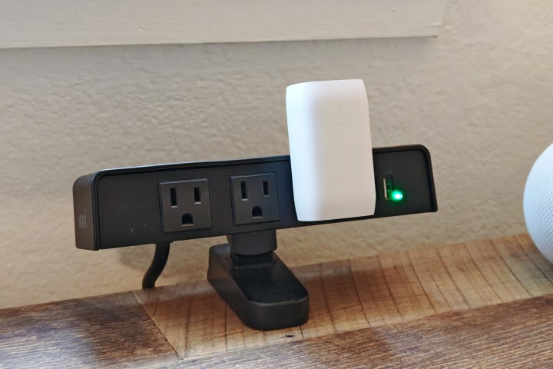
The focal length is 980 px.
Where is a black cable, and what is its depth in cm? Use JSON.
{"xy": [156, 265], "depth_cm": 62.7}
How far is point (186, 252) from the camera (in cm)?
69.2
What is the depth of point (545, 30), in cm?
75.9
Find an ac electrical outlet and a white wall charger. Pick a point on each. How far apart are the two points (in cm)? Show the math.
Ac electrical outlet: at (185, 205), depth ≈ 53.3 cm
White wall charger: at (330, 150), depth ≈ 53.5 cm
Gap in the image plane ≈ 8.5 cm
Depth gap = 53.5 − 53.3 = 0.2 cm
Distance = √(gap in the image plane² + depth gap²) = √(8.5² + 0.2²) = 8.5 cm
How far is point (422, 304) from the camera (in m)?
0.577
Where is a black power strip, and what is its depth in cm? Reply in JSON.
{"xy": [233, 216], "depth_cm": 54.4}
